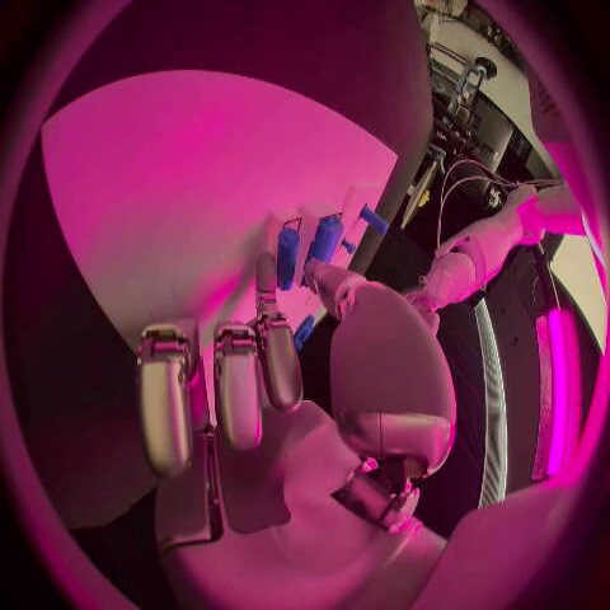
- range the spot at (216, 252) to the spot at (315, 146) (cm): 9
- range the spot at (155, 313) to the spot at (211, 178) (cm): 7
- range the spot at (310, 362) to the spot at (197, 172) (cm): 54
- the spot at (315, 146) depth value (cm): 10
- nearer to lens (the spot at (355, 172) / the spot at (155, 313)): spot at (155, 313)
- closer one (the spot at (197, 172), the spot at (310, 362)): spot at (197, 172)
